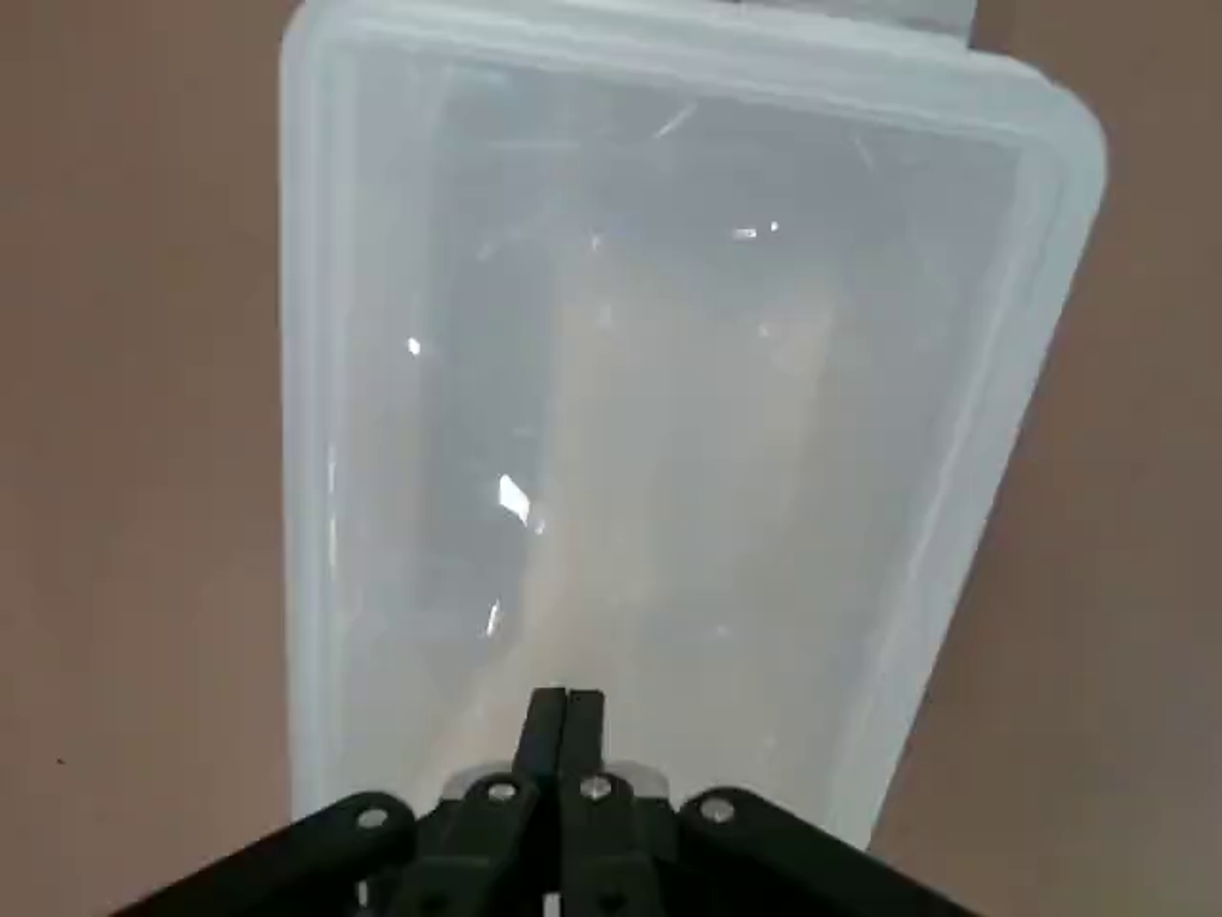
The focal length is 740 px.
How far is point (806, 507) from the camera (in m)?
0.274
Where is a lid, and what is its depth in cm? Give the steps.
Position in the image: (650, 383)
Opposite edges: (283, 424), (1018, 424)
Span in the image = 1018 - 283 = 735 px
Physical span ~ 27.5 cm
Depth = focal length * physical span / span in the image = 740 * 27.5 / 735 = 27.7 cm
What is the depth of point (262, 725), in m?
0.341
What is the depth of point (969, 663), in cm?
30.8
